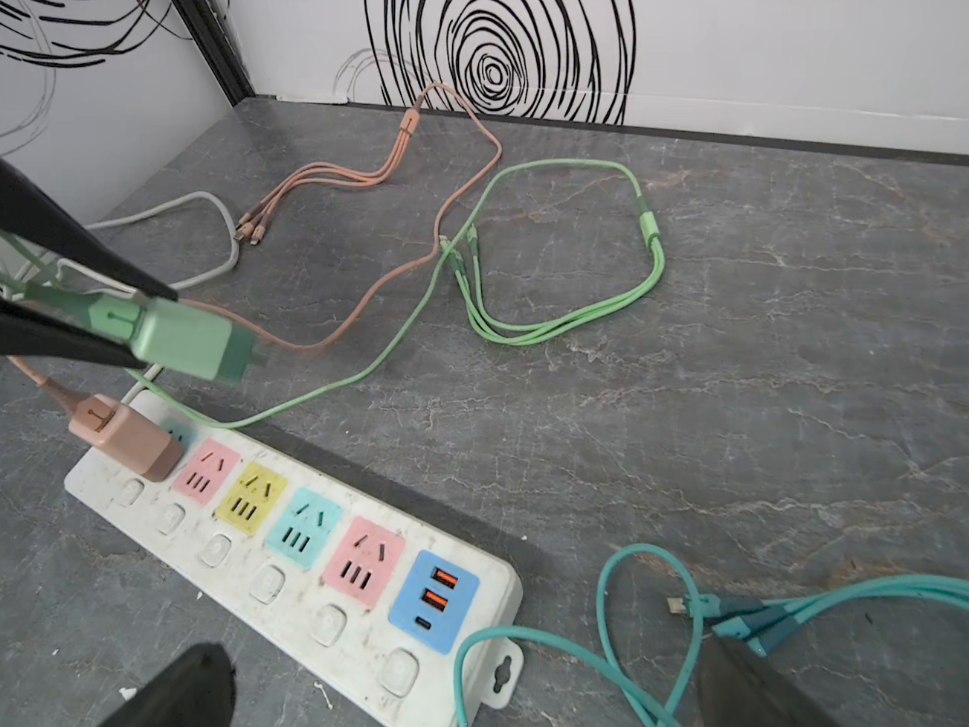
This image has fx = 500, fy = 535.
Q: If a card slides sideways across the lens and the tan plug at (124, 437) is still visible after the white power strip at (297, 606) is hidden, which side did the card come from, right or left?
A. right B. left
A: A
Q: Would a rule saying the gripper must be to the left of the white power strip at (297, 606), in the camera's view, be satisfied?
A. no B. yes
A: A
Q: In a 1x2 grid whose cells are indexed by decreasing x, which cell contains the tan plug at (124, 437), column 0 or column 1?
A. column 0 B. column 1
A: B
